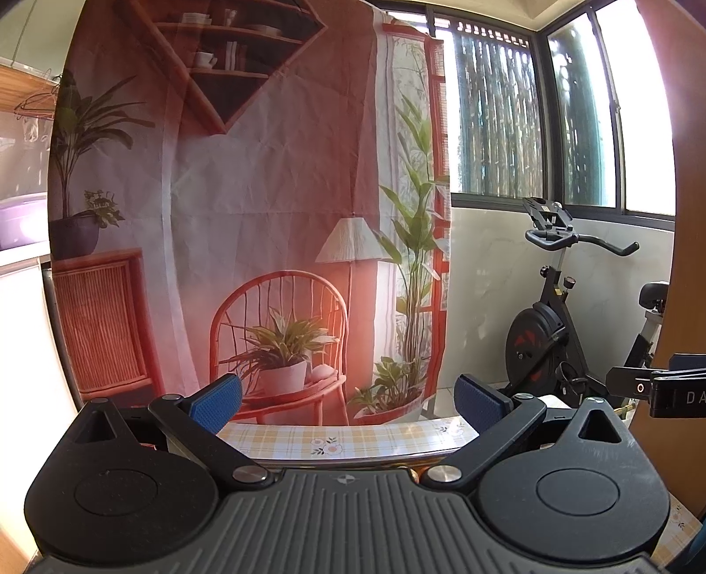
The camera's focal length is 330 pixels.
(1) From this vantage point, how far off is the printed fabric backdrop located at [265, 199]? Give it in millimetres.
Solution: 725 mm
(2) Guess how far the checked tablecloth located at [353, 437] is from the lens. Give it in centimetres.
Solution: 65.4 cm
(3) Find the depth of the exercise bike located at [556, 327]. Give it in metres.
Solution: 1.184 m
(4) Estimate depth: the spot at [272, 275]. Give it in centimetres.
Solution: 77.6 cm
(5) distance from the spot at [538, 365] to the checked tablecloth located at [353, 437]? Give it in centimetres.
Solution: 106.7 cm
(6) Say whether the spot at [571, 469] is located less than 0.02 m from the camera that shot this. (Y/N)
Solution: N
